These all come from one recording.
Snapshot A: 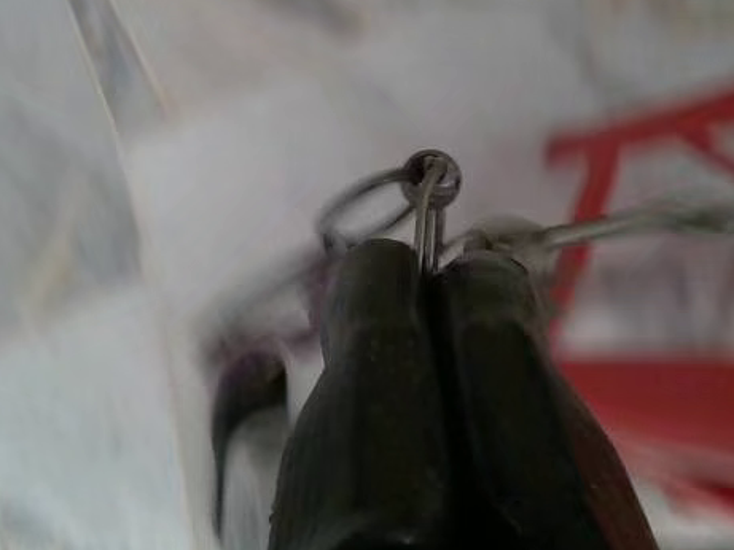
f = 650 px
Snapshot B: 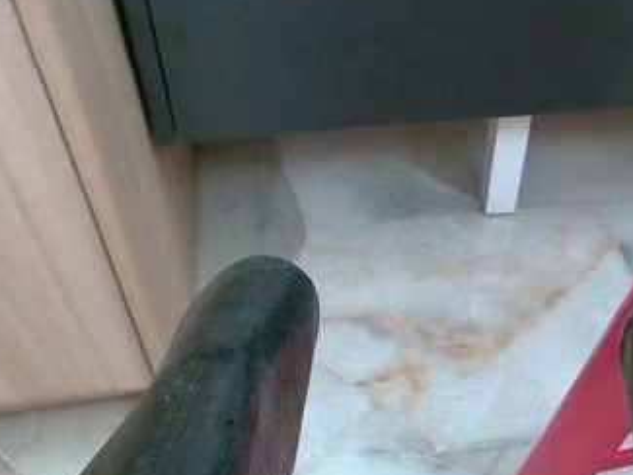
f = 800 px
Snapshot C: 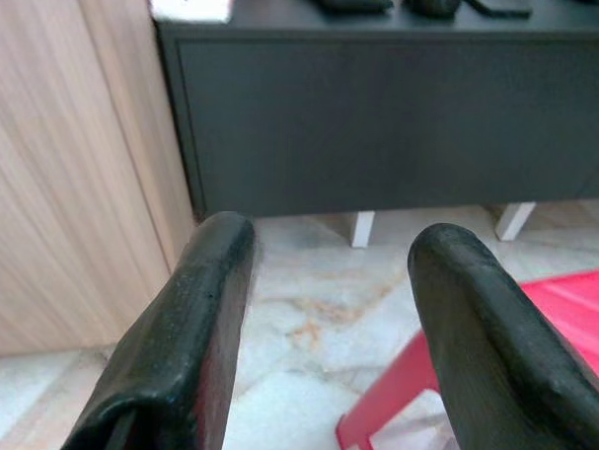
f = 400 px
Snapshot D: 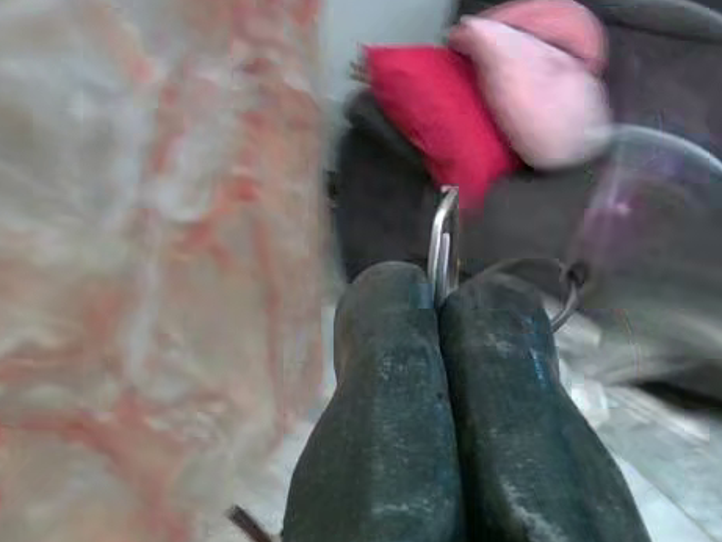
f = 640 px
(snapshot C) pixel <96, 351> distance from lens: 77.1 cm
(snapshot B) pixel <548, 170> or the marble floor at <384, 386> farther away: Pixel <548, 170>
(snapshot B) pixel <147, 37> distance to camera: 63.1 cm
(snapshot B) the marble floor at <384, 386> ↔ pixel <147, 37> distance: 38.6 cm
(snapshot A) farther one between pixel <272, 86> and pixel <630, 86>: Pixel <630, 86>
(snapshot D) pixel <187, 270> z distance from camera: 60.0 cm
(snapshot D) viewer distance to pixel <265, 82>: 66.5 cm
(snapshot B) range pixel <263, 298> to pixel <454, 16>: 59.5 cm
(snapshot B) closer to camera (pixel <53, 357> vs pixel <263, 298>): Pixel <263, 298>
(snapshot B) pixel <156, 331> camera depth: 63.4 cm
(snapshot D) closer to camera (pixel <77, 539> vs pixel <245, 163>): Pixel <77, 539>
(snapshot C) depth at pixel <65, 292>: 57.1 cm
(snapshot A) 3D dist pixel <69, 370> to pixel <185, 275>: 13.4 cm
